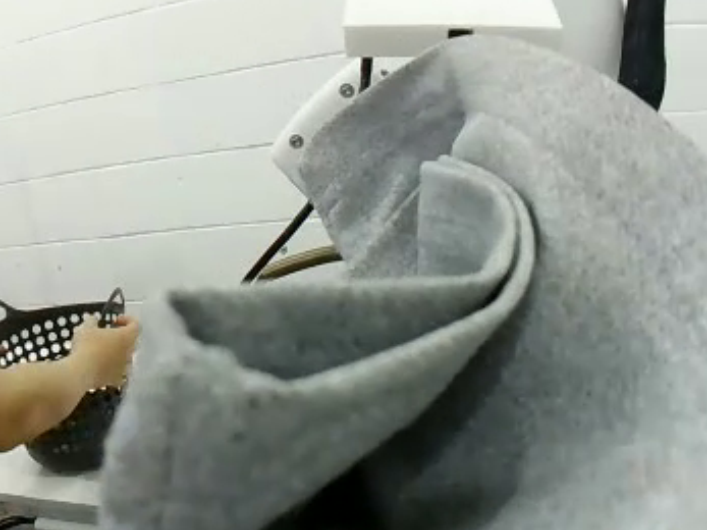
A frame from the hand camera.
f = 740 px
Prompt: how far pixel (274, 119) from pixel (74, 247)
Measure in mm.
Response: 668 mm

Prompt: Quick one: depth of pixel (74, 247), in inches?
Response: 74.7 in

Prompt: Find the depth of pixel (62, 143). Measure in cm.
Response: 182.2 cm

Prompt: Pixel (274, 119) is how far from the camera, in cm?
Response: 170.5 cm

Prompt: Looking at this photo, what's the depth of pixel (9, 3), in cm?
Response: 173.1 cm

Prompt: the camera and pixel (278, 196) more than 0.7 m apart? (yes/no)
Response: yes

